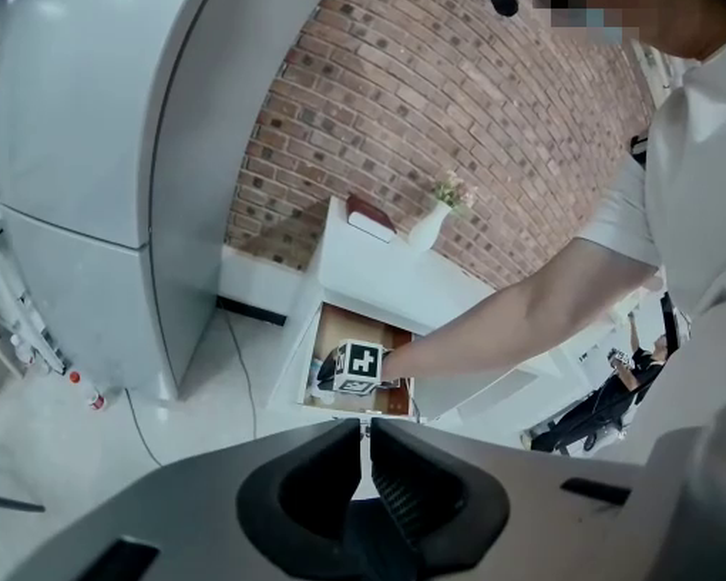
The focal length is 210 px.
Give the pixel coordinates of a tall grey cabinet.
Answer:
(97, 167)

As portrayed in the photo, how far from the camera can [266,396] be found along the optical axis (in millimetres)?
919

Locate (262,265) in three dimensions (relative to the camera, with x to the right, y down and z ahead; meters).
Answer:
(-0.519, -0.136, 1.066)

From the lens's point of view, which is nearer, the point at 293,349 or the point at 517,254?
the point at 293,349

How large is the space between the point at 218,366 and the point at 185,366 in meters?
0.170

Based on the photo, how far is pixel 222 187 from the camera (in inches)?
25.70

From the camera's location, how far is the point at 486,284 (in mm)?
1359

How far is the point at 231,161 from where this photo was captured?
62.5 centimetres

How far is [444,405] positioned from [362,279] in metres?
1.039

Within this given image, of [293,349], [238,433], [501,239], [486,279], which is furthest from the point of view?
[486,279]

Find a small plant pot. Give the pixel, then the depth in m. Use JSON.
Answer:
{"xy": [429, 222], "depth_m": 0.897}

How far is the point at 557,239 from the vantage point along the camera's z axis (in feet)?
3.891

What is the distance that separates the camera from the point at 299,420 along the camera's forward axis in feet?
2.977

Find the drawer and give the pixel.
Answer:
(396, 386)

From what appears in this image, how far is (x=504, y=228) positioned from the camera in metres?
1.123

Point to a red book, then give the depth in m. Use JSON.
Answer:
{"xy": [373, 220], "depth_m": 0.719}

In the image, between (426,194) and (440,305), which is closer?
(440,305)

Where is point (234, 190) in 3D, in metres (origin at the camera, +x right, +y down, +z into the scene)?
(-0.524, -0.422, 0.782)

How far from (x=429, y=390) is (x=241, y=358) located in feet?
3.704

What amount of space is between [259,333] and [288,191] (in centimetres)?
79.5

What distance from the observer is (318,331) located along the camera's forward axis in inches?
24.37
